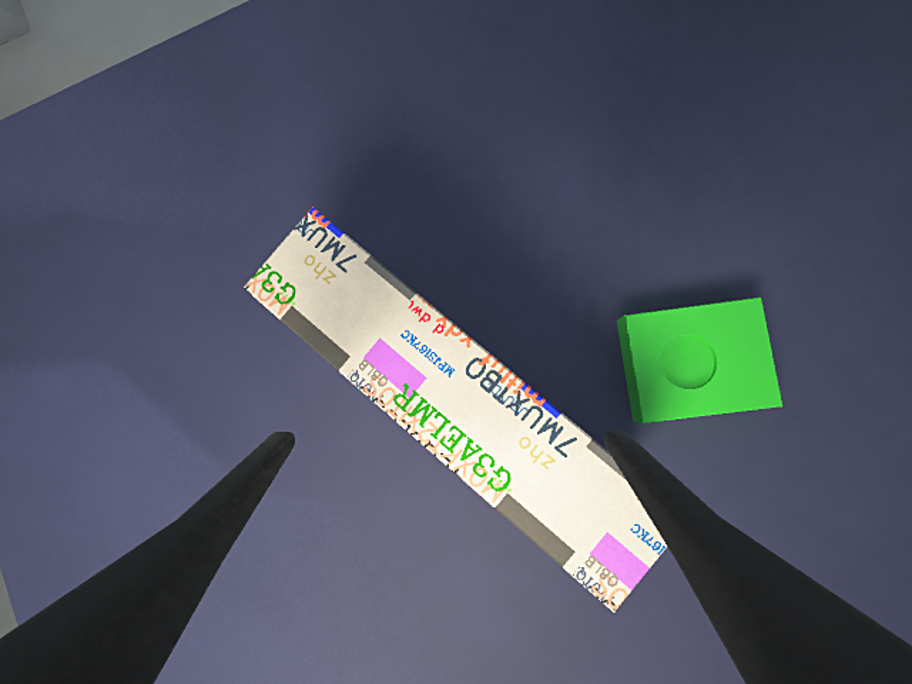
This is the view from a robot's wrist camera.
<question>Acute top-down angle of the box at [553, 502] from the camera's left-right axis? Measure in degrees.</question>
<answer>40°.</answer>
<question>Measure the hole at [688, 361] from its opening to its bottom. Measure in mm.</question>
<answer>4 millimetres.</answer>
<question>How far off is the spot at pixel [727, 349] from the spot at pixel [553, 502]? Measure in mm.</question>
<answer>132 millimetres.</answer>
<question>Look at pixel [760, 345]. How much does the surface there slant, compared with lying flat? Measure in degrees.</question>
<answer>0°.</answer>
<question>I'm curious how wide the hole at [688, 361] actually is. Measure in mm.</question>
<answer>27 millimetres.</answer>
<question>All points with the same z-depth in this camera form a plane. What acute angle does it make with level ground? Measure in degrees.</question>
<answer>8°.</answer>
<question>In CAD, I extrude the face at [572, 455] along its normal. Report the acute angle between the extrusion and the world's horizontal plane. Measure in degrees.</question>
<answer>90°.</answer>
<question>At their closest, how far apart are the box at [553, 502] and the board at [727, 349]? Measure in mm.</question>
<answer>26 millimetres.</answer>
